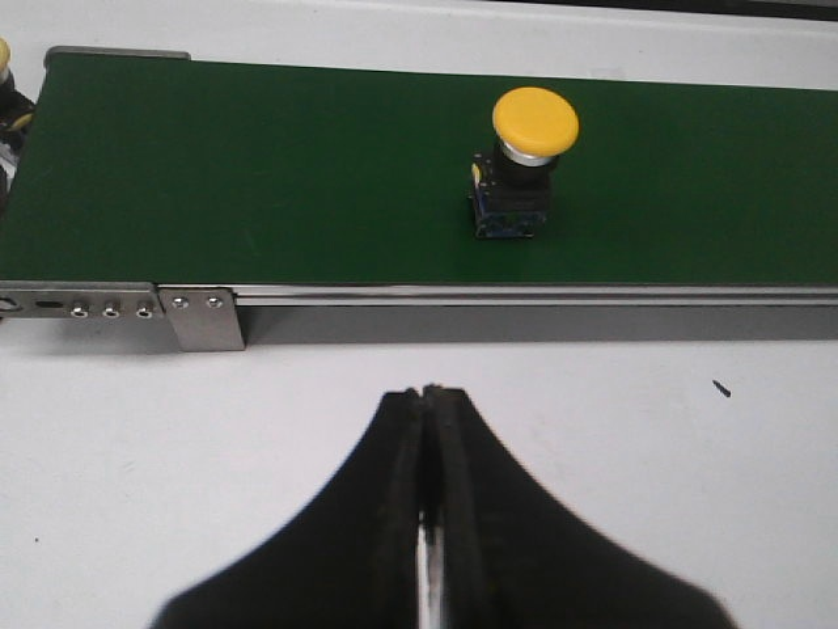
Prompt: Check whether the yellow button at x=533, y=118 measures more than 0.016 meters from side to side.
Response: yes

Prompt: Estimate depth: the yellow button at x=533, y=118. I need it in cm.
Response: 28.9

